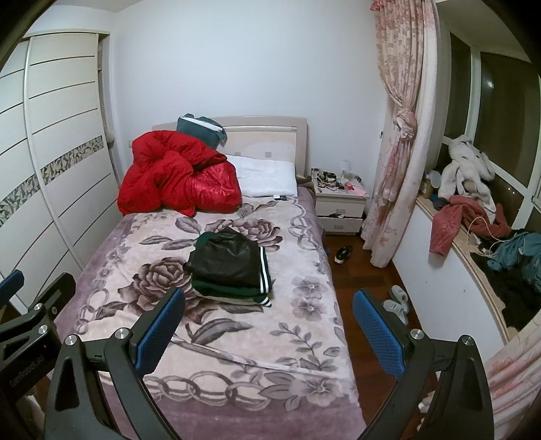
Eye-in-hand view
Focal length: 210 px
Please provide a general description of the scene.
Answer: The photo shows a bedroom viewed from above the foot of a bed, with black gripper jaws reaching in at the lower edges. The bed has a floral cover and some textiles on it, with a wardrobe on the left and a small bedside cabinet on the right. A curtain hangs beside a window, and assorted clothing is piled on the sill.
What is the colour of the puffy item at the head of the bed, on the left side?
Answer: Red
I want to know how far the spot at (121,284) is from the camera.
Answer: 0.81 m
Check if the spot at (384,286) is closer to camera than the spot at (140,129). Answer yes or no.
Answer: yes
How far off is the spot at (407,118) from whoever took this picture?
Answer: 0.89 m
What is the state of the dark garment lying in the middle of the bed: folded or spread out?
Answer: Folded
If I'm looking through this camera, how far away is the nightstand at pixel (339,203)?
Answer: 1.60 m
